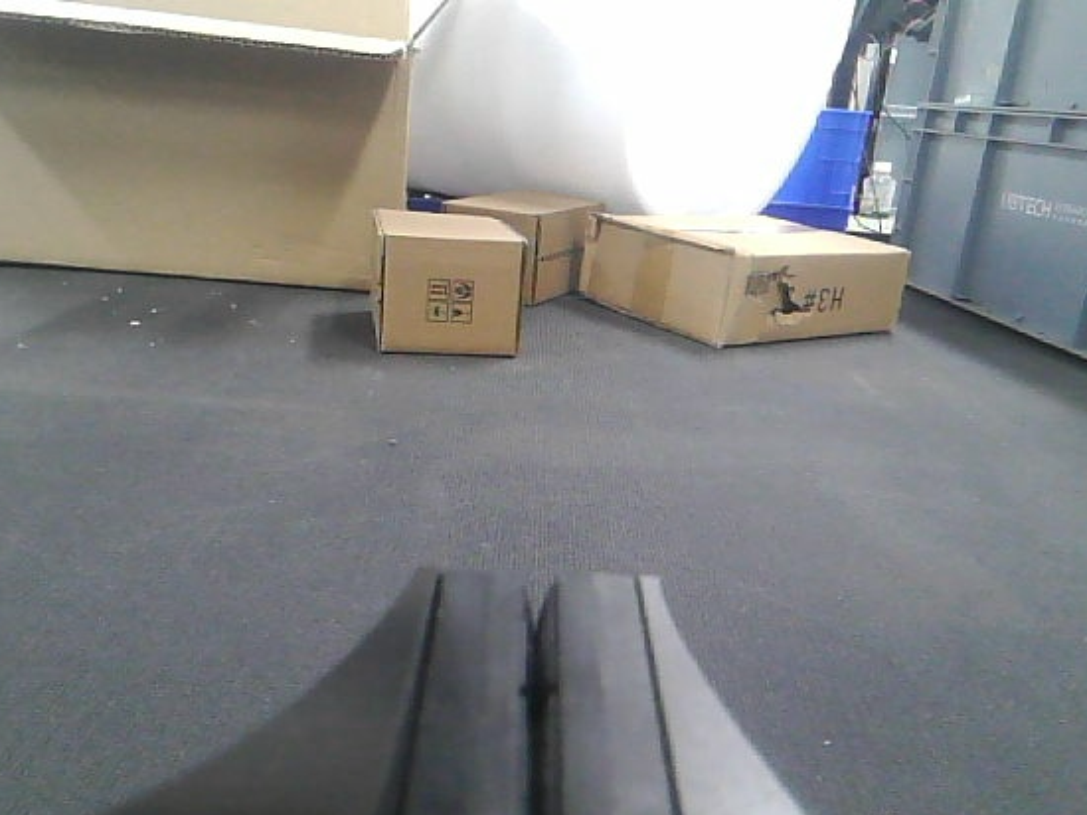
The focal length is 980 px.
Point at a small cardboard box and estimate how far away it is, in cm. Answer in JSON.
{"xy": [724, 281], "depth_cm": 87.9}
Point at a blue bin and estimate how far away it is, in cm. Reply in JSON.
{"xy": [817, 196], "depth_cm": 156.0}
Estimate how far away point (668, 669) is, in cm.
9.9
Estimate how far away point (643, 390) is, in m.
0.750
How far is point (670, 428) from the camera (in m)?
0.672
